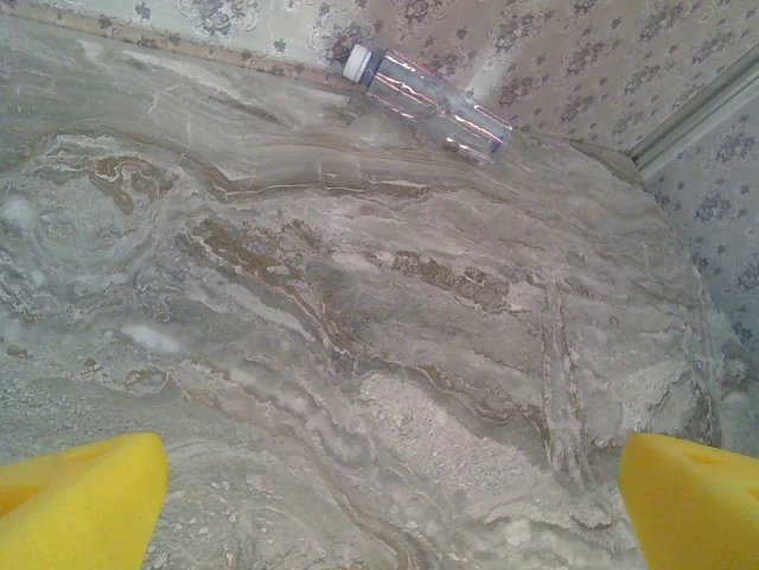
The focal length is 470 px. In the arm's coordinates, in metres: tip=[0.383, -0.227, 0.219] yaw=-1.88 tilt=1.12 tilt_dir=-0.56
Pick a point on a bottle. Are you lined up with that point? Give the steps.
Bottle: pixel (409, 92)
Spot straight below the gripper: (220, 549)
Offset right in the image ~ 0.096 m
Offset up in the image ~ 0.402 m
Image right, in the arm's axes = (cos(yaw), sin(yaw)) = (cos(-1.88), sin(-1.88)) = (-0.304, -0.953)
Image up, in the arm's axes = (-sin(yaw), cos(yaw)) = (0.953, -0.304)
Move = offset right * image right + offset up * image up = 0.096 * (-0.304, -0.953) + 0.402 * (0.953, -0.304) = (0.354, -0.214) m
New position = tip + move = (0.383, -0.227) + (0.354, -0.214) = (0.737, -0.441) m
Length of the move = sqrt(0.354**2 + (-0.214)**2) = 0.414 m
Lined up (within 0.02 m)? 0.414 >= 0.02, so no
